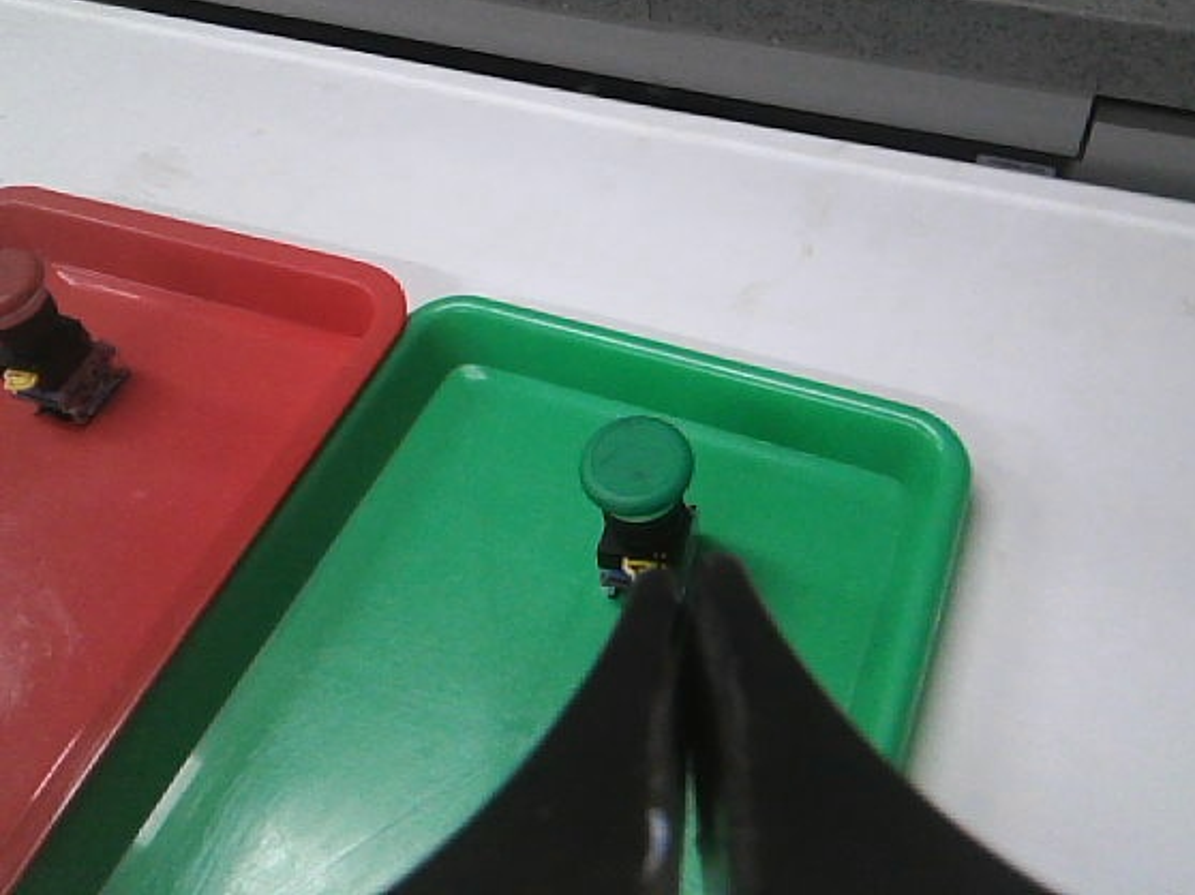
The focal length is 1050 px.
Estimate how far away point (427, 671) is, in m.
0.38
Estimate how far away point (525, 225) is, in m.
0.54
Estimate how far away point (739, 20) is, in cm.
52.5
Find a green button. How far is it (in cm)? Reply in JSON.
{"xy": [639, 461], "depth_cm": 34.5}
